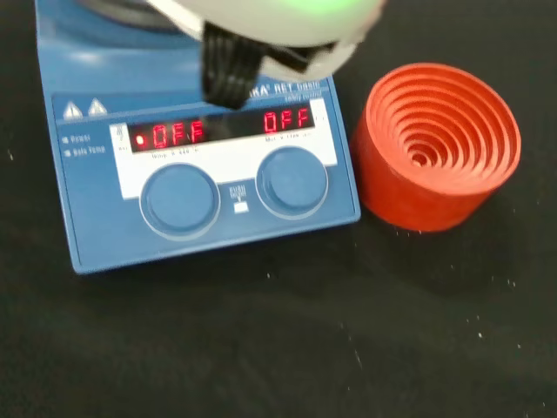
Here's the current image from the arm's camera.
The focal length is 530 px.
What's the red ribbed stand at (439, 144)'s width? 91 millimeters.
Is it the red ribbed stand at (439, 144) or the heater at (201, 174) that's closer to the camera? The heater.
